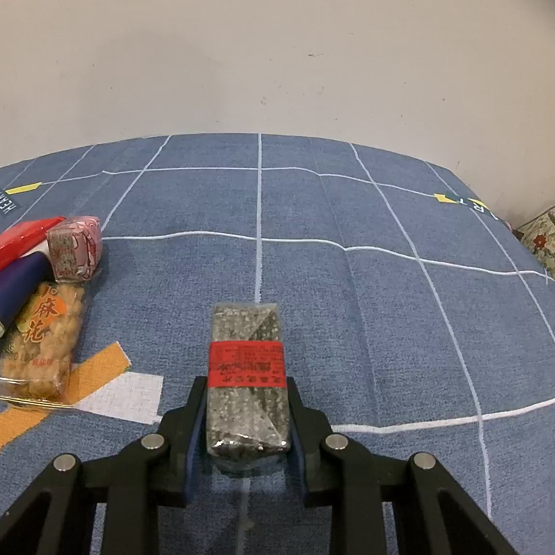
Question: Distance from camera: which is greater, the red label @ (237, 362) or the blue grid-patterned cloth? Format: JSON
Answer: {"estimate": "blue grid-patterned cloth"}

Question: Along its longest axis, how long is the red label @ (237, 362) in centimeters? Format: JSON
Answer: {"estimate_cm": 2.6}

